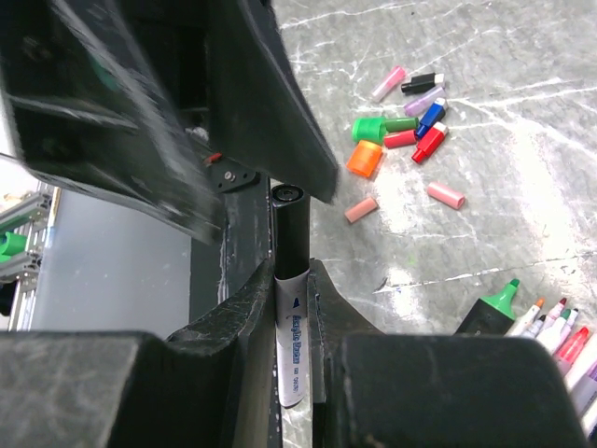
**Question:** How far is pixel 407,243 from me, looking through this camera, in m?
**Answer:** I'd estimate 0.327 m.

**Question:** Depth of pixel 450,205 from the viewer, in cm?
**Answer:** The camera is 31.7 cm from pixel 450,205.

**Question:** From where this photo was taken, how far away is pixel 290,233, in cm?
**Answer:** I'd say 12.1 cm.

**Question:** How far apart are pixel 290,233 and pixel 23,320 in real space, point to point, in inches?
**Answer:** I'd say 28.6 in.

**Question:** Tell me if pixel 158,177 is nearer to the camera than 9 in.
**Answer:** yes

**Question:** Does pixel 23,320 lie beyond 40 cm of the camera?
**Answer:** yes

